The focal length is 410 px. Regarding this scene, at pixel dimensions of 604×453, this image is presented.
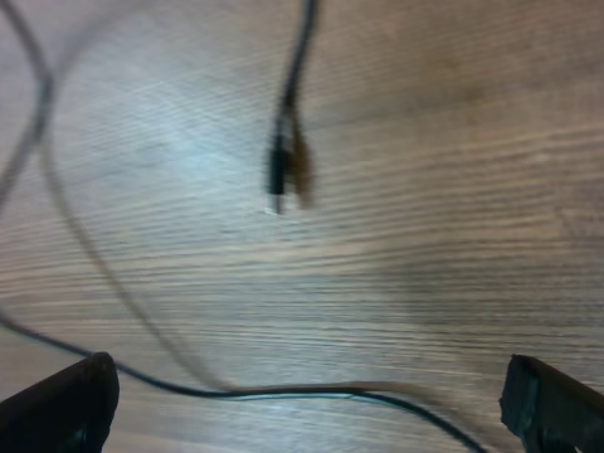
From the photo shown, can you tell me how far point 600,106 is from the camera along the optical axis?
109 mm

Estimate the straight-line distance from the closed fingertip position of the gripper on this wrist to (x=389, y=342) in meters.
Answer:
0.061

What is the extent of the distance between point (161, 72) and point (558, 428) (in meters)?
0.172

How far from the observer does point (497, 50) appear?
0.383 feet

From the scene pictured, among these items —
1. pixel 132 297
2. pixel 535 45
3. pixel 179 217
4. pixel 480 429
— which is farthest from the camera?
pixel 132 297

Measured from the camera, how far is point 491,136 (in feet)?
0.399

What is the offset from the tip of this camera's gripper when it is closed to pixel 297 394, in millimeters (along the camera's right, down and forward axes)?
(-5, 35, 75)

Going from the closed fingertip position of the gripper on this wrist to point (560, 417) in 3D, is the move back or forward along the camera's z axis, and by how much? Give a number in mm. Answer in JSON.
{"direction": "back", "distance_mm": 21}

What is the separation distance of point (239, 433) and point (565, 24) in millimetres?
197

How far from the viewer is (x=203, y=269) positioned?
17.7 centimetres

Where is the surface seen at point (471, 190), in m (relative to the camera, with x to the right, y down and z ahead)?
(0.054, -0.011, 0.127)

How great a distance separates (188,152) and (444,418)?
0.465 ft

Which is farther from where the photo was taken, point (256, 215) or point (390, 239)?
point (256, 215)

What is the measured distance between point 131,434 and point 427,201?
196 millimetres

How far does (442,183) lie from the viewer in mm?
130

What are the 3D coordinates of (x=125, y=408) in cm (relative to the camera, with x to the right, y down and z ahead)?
(-9.2, 9.5, 21.6)

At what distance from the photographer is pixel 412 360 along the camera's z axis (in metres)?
0.146

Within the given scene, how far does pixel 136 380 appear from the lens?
0.208 m

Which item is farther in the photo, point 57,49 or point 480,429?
point 57,49

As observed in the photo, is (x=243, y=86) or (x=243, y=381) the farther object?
(x=243, y=381)

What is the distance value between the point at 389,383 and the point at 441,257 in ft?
0.173

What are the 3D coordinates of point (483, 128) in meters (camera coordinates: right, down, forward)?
(0.056, -0.030, 0.122)

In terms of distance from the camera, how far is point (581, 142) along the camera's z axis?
112 mm

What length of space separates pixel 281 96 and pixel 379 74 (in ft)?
0.119

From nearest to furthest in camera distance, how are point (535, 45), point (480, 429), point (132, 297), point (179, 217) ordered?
point (535, 45) → point (480, 429) → point (179, 217) → point (132, 297)

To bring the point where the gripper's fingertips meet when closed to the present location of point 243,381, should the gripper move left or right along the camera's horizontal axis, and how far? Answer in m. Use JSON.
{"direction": "left", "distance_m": 0.029}

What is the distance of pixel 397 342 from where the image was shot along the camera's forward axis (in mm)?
147
